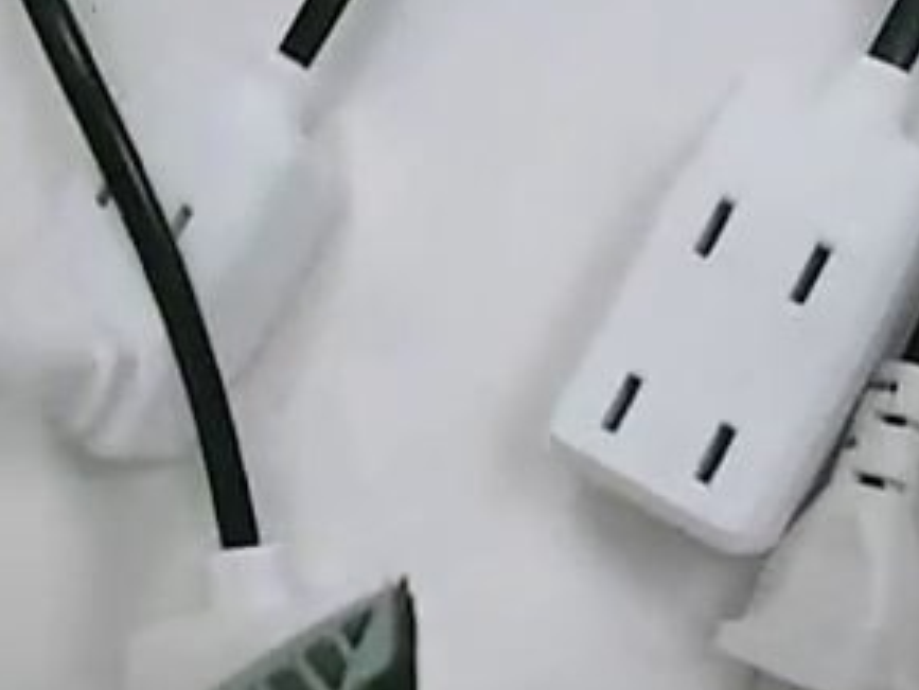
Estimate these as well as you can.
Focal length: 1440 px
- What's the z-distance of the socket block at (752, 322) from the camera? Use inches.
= 6
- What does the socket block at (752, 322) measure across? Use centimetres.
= 3
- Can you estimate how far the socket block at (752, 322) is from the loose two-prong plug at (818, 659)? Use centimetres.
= 4
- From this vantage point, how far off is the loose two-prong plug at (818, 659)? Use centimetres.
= 15
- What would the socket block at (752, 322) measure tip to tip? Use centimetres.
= 5
